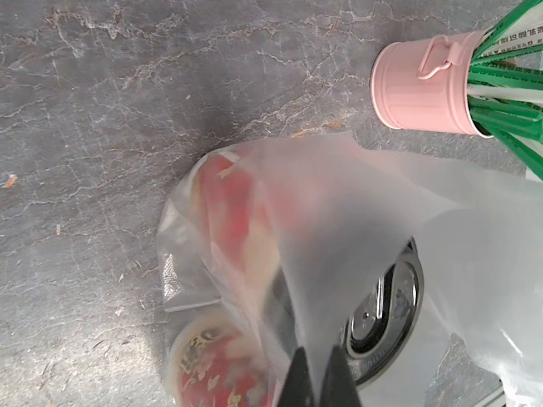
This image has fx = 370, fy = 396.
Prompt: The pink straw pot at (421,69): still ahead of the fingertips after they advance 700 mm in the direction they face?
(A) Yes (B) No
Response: (B)

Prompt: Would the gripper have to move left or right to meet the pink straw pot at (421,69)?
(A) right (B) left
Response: (A)

